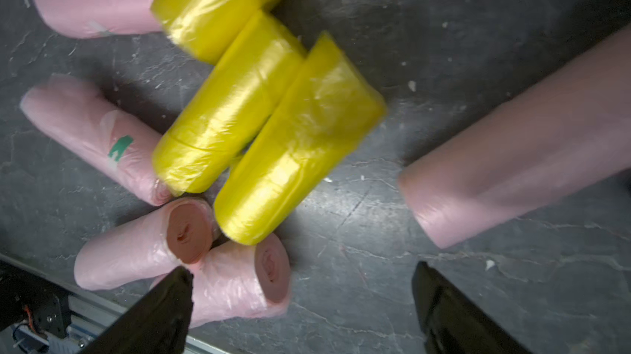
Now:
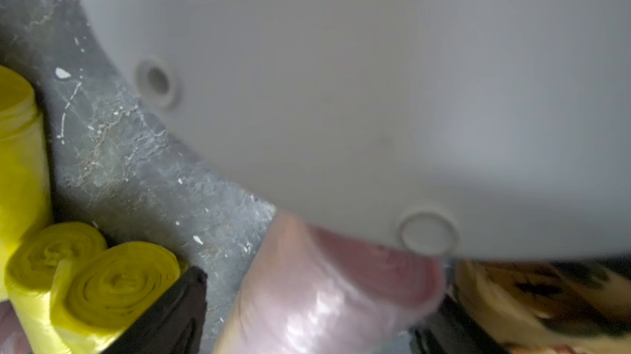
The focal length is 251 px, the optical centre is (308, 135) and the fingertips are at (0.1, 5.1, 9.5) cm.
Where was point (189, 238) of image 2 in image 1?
[402, 82]
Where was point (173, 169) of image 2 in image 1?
[447, 11]
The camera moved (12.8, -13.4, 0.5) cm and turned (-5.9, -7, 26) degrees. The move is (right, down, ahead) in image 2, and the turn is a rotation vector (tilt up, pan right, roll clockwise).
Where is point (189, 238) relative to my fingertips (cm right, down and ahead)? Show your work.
Same point in image 1: (402, 82)
Lens distortion: small
With the camera's turn undone = (402, 82) rotated by (5.9, 7, -26) degrees = (399, 5)
Shift in y = 5 - 238 = -233 px
Pixels from centre = 5 - 135 = -130 px
Depth = (focal length * move down - pixels from centre * move ahead) / shift = (251 * (-13.4) - (-130) * 0.5) / (-233) = (-3363.4 - (-65)) / (-233) = -3298.4 / (-233) = 14.2 cm
Right of the camera: about -6.7 cm
Down from the camera: about 5.4 cm
Offset = (right, down, depth) - fingertips = (-6.7, 5.4, 14.2) - (0.1, 5.1, 9.5) = (-6.8, 0.3, 4.7) cm
Would closing now pinch that exact spot? no
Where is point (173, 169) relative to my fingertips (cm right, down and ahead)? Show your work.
Same point in image 1: (447, 11)
Lens distortion: small
With the camera's turn undone = (447, 11) rotated by (5.9, 7, -26) degrees = (414, -96)
Shift in y = -96 - 169 = -265 px
Pixels from centre = -96 - 135 = -231 px
Depth = (focal length * move down - pixels from centre * move ahead) / shift = (251 * (-13.4) - (-231) * 0.5) / (-265) = (-3363.4 - (-115.5)) / (-265) = -3247.9 / (-265) = 12.3 cm
Right of the camera = (x - centre x) * depth / focal length = (173 - 308) * 12.3 / 251 = -6.6 cm
Down from the camera = (y - centre y) * depth / focal length = (169 - 135) * 12.3 / 251 = 1.7 cm
Offset = (right, down, depth) - fingertips = (-6.6, 1.7, 12.3) - (0.1, 5.1, 9.5) = (-6.7, -3.4, 2.8) cm
Would closing now pinch that exact spot? no
